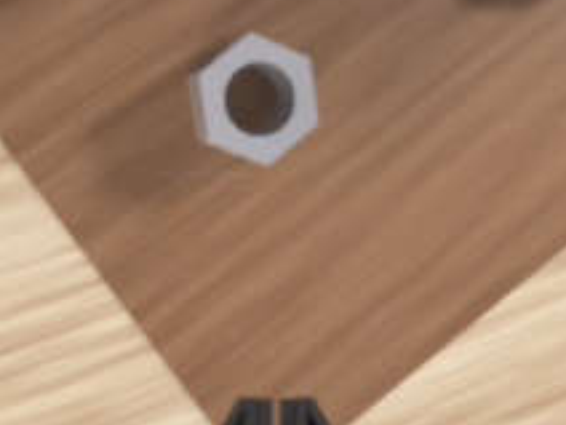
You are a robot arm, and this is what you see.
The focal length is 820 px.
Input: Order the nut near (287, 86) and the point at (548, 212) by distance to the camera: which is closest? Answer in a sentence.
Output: Comparing the nut near (287, 86) and the point at (548, 212), the smaller distance from the camera belongs to the nut near (287, 86).
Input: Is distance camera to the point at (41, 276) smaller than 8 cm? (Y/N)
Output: N.
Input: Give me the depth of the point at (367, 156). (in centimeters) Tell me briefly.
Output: The point at (367, 156) sits 15.3 cm from the camera.
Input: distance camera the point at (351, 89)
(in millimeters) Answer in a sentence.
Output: The z-distance from the camera to the point at (351, 89) is 150 mm.
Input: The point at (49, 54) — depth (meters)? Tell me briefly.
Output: The point at (49, 54) sits 0.133 m from the camera.
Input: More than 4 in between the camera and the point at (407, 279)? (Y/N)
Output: Y.
